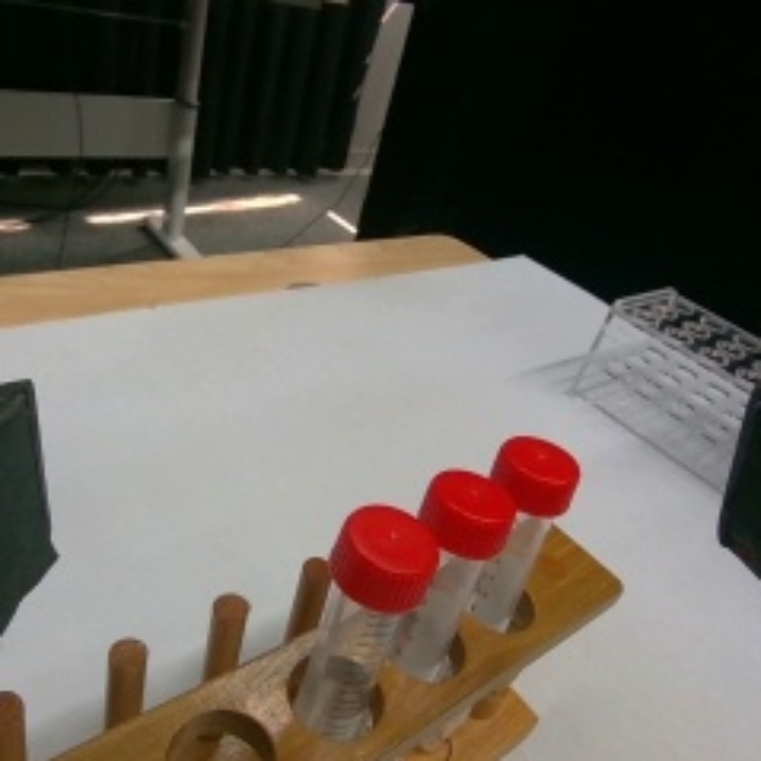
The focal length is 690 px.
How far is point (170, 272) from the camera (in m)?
0.54
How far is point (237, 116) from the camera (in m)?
2.38
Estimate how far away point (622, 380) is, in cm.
49.9
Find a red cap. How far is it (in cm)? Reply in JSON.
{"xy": [386, 552], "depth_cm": 13.6}
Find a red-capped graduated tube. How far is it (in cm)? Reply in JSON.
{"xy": [536, 469], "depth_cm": 17.1}
